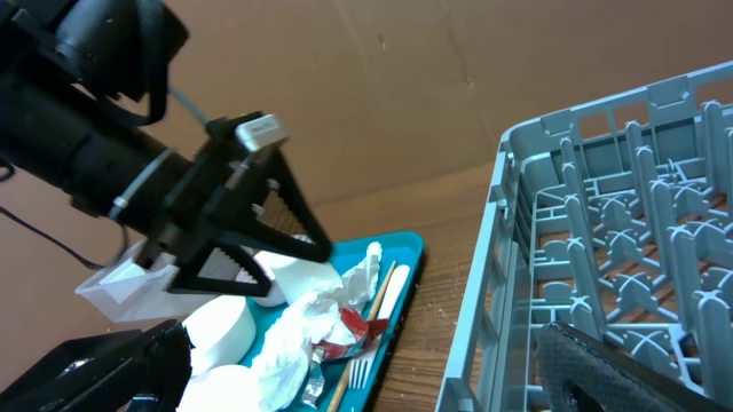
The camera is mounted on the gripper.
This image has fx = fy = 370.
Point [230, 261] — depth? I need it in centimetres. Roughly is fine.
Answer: roughly 30 cm
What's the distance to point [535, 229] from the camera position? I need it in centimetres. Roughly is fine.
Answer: roughly 38 cm
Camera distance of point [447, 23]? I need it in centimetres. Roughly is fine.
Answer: roughly 52 cm
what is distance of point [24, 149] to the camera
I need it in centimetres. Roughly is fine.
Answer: roughly 20 cm
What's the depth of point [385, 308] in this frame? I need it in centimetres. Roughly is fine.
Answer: roughly 39 cm
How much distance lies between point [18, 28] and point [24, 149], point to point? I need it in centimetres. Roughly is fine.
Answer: roughly 7 cm
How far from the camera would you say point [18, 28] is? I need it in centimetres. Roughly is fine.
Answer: roughly 20 cm
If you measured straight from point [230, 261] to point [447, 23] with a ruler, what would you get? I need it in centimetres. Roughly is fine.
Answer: roughly 44 cm
